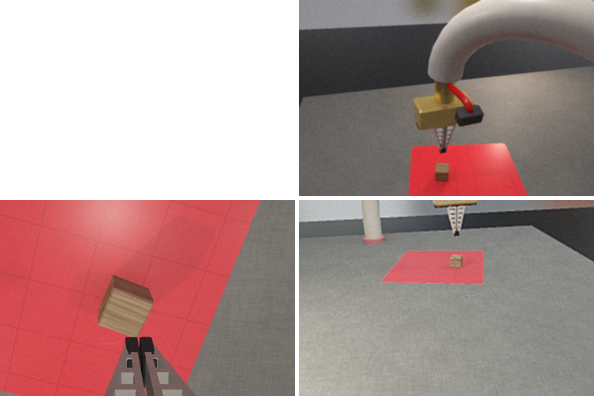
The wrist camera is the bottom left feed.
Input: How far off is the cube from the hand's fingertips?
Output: 6.2cm
